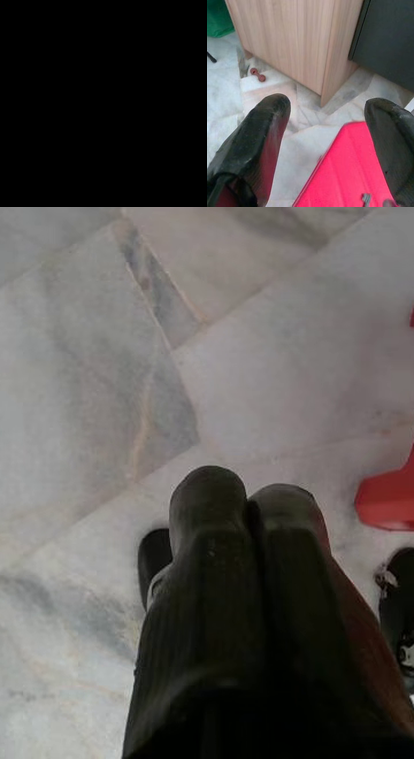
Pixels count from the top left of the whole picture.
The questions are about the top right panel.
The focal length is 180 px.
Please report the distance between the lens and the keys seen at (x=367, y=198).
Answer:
264 millimeters
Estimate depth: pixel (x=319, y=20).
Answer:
538 millimeters
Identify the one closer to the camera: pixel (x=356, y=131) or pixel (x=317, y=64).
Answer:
pixel (x=356, y=131)
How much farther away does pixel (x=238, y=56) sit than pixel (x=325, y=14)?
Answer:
572 millimeters
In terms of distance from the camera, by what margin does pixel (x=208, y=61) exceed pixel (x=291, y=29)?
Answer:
397 millimeters
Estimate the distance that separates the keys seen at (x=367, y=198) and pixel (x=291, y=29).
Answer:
594 millimeters
